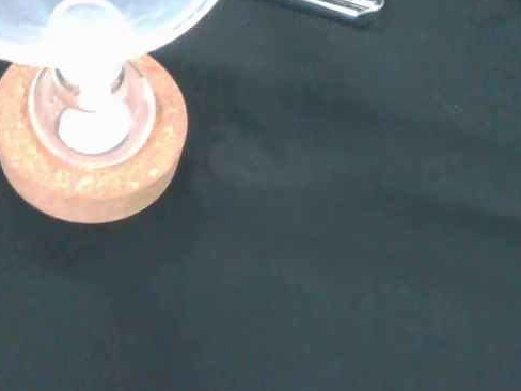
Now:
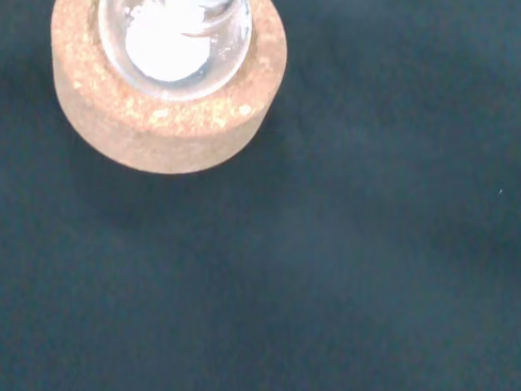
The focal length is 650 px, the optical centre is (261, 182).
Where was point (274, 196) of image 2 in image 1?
[187, 234]
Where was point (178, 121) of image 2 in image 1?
[99, 187]
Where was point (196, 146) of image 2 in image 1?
[117, 203]
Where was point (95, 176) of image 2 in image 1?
[38, 231]
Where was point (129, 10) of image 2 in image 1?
[53, 102]
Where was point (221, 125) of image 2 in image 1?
[134, 187]
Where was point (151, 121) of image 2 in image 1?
[76, 189]
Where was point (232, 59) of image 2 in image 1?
[141, 131]
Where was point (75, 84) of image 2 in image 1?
[13, 165]
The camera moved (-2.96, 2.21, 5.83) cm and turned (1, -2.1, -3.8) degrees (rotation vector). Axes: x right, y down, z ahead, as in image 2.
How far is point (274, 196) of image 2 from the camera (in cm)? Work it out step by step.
In image 1: (187, 234)
Lens distortion: small
With the camera's turn undone = (187, 234) rotated by (-1, 2.1, 3.8) degrees = (207, 241)
Disparity in x = 207 - 274 = -67 px
Pixels from centre = 207 - 261 = -54 px
Depth = (focal length · move right - pixels from centre · move ahead) / disparity = (650 · (-2.96) - (-54) · 5.83) / (-67) = (-1924 - (-314.82)) / (-67) = -1609.18 / (-67) = 24.0 cm
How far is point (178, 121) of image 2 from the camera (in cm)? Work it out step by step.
In image 1: (99, 187)
Lens distortion: small
With the camera's turn undone = (99, 187) rotated by (-1, 2.1, 3.8) degrees = (124, 188)
Disparity in y = 188 - 121 = 67 px
Pixels from centre = 188 - 182 = 6 px
Depth = (focal length · move down - pixels from centre · move ahead) / disparity = (650 · 2.21 - 6 · 5.83) / 67 = (1436.5 - 34.98) / 67 = 1401.52 / 67 = 20.9 cm
